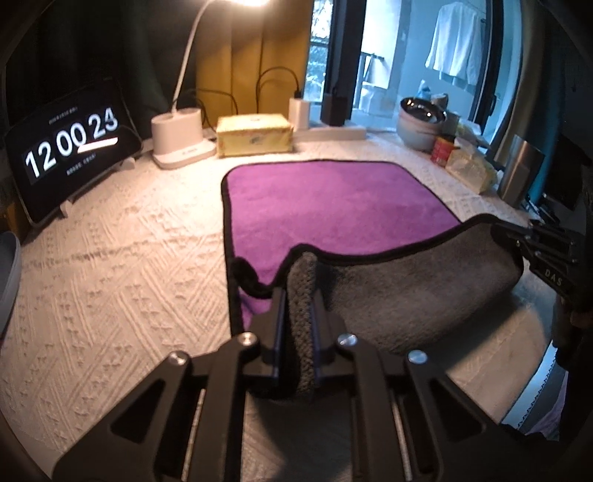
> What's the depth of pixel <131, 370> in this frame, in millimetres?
105 mm
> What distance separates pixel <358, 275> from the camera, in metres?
0.152 m
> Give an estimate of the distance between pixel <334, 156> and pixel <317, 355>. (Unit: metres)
0.353 m
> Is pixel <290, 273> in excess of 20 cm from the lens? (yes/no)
no
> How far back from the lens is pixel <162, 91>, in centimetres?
31.9 cm
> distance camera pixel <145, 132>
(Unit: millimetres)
355 mm
